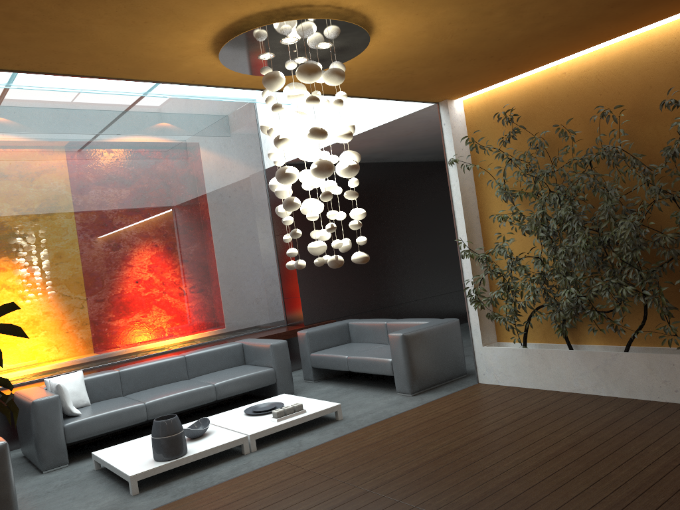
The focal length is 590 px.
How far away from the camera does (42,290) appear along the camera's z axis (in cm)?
695

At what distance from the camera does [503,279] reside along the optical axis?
577 centimetres

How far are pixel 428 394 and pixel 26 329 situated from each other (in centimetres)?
463

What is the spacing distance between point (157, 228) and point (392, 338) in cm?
364

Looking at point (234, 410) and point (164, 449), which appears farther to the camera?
point (234, 410)

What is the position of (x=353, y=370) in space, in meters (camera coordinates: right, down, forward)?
(0.16, 1.32, 6.76)

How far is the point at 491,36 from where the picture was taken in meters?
4.38

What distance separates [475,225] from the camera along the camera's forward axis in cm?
623

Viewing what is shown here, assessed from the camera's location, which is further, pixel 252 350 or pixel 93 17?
pixel 252 350

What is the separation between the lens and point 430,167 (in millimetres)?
10595

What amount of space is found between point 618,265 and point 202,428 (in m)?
3.95

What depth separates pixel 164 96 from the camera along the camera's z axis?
23.4 feet

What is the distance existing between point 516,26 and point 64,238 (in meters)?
5.64

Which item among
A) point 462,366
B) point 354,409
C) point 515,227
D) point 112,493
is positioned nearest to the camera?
point 112,493

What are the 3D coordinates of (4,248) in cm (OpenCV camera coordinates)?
(-384, -8, 675)

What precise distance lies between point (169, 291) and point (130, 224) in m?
1.01

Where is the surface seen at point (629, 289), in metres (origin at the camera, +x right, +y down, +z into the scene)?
(2.31, 0.27, 4.69)

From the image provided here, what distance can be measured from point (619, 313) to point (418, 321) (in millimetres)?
2341

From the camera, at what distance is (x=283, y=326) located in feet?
29.3

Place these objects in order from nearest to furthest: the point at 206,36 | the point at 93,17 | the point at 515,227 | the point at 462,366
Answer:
the point at 93,17 → the point at 206,36 → the point at 515,227 → the point at 462,366

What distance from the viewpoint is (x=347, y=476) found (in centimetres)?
411

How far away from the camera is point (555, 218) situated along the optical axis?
5.23m
